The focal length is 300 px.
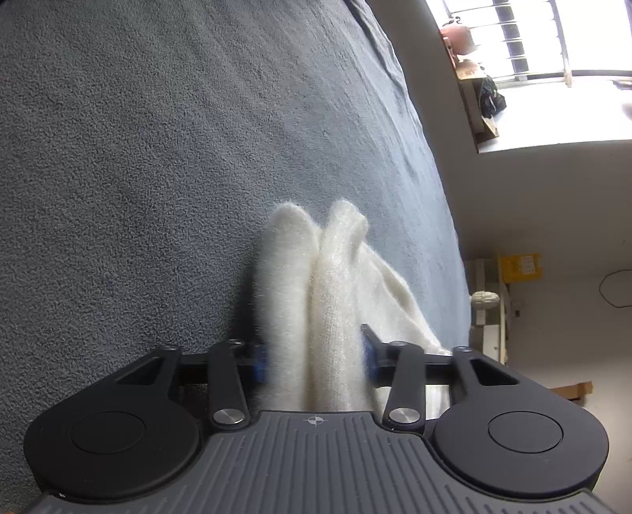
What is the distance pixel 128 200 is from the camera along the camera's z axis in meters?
0.091

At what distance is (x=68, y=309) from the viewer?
6.8cm

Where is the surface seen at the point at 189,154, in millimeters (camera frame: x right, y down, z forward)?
(-55, -45, 116)

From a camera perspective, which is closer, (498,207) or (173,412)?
(173,412)

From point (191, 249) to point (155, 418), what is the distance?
7.4 cm

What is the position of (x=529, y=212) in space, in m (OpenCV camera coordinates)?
(1.198, -0.255, 1.342)

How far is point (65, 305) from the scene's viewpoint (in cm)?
6.8

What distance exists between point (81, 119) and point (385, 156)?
325 mm

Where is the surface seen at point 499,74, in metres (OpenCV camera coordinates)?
(1.163, -1.167, 1.360)

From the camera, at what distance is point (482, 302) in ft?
3.689

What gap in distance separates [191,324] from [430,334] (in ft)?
0.924

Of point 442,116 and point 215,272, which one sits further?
point 442,116

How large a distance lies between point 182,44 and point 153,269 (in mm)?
111

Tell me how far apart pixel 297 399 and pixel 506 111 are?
187.2 cm

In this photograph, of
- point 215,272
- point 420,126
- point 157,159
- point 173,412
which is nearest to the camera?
point 173,412

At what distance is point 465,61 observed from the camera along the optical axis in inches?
45.85

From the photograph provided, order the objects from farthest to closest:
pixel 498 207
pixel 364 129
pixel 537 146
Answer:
pixel 498 207
pixel 537 146
pixel 364 129

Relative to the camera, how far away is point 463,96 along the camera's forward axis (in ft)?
3.437

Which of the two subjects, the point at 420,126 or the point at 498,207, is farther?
the point at 498,207

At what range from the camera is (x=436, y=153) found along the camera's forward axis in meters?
1.298

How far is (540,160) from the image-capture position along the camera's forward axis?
1112mm

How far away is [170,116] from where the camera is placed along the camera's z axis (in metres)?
0.107

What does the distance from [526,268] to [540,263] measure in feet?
0.347
